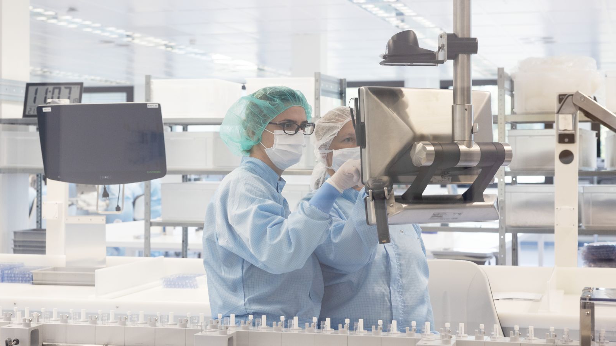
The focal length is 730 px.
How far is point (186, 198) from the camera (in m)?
4.67
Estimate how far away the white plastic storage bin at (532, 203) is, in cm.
437.1
